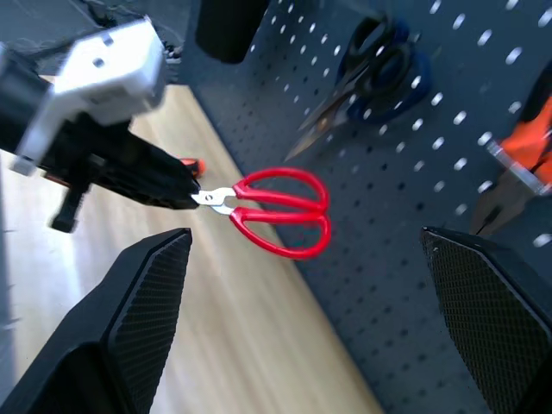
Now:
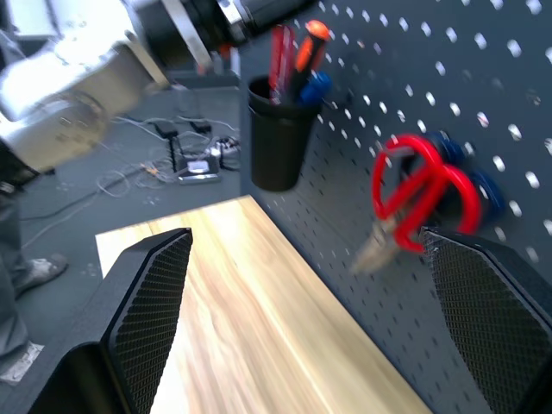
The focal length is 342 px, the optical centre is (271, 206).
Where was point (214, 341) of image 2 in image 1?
[119, 203]
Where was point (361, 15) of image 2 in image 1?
out of view
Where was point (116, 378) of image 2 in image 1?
on the gripper
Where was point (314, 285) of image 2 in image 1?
[233, 181]
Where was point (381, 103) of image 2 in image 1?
out of view
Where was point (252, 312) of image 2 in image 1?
hidden
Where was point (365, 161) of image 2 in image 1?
[316, 48]
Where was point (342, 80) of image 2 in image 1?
out of view
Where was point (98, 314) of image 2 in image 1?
on the gripper
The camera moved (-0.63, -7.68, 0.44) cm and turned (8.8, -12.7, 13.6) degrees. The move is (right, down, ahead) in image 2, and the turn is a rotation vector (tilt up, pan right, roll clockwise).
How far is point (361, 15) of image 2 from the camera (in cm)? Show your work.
Match in image 1: out of view, so can't triangulate
Estimated depth ≈ 30.1 cm
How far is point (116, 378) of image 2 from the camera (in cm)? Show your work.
Match in image 1: it moves with the camera, so can't triangulate
Estimated depth ≈ 6.1 cm
